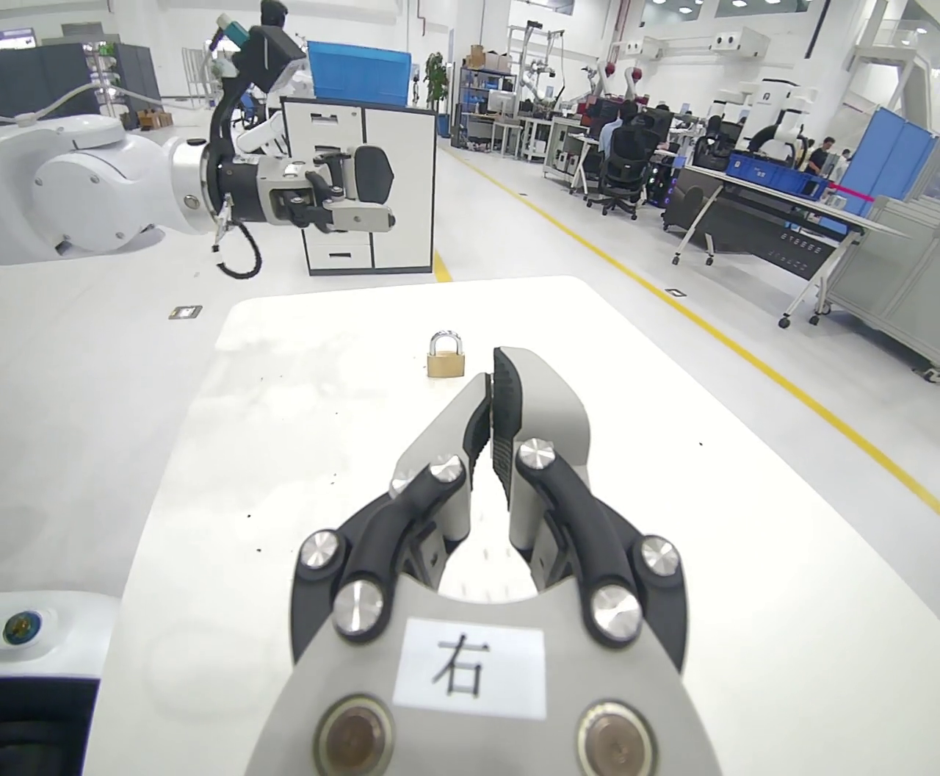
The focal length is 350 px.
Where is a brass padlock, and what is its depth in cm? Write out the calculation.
Pixel: (442, 364)
Endpoints: (427, 354), (463, 354)
Size in pixels = 463 - 427 = 36 px
Real size: about 4.2 cm
Distance = focal length * real size / size in pixels = 350 * 4.2 / 36 = 40.8 cm
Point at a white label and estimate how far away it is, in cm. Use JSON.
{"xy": [501, 683], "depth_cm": 5.3}
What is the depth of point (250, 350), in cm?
45.2
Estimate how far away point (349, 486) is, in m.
0.302
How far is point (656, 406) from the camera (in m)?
0.410
